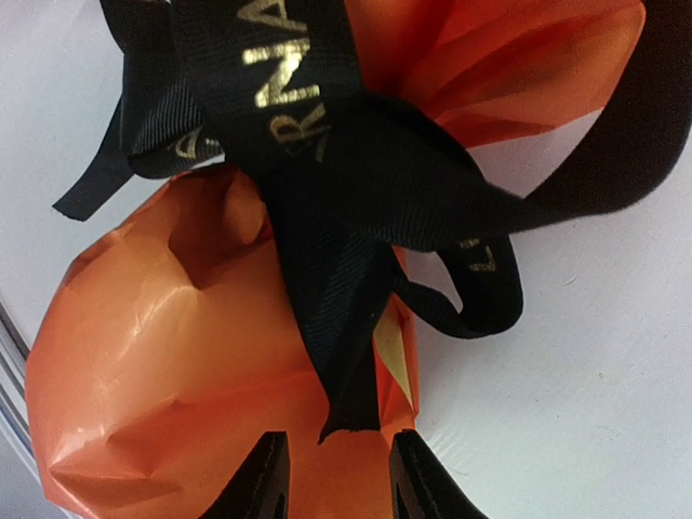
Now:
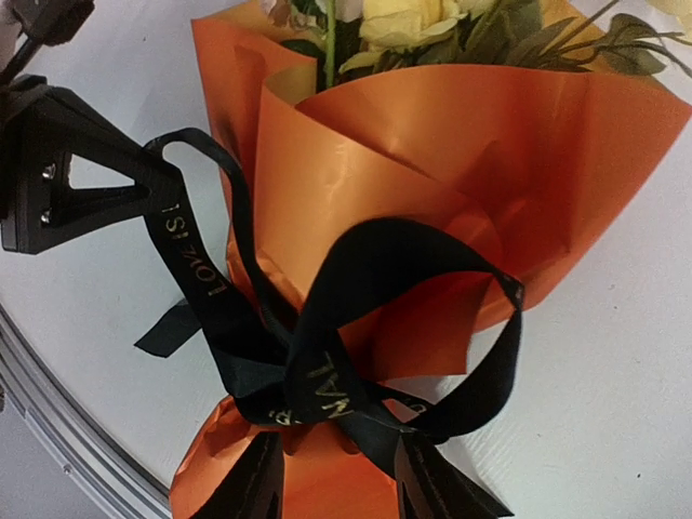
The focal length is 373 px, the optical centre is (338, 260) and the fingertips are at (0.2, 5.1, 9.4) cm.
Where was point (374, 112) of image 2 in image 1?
out of view
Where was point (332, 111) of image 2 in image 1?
out of view
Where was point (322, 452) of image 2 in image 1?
[251, 306]
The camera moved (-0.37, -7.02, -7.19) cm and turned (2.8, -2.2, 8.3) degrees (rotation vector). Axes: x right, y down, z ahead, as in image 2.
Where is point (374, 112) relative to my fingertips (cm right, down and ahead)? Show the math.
Same point in image 1: out of view, so can't triangulate
Depth: about 10.8 cm
Right of the camera: about 1.1 cm
Down from the camera: about -4.5 cm
Offset = (right, down, depth) - fingertips = (1.1, -4.5, 10.8) - (0.2, 5.1, 9.4) = (0.9, -9.6, 1.4) cm
Would closing now pinch that exact spot? no
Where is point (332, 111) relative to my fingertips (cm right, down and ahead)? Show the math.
Same point in image 1: out of view, so can't triangulate
Depth: about 11.2 cm
Right of the camera: about -0.2 cm
Down from the camera: about -4.7 cm
Offset = (right, down, depth) - fingertips = (-0.2, -4.7, 11.2) - (0.2, 5.1, 9.4) = (-0.4, -9.8, 1.8) cm
Would closing now pinch that exact spot? no
